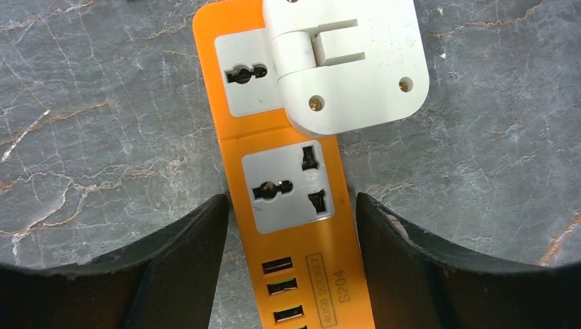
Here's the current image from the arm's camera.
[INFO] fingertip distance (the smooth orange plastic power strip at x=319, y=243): 3.1 centimetres
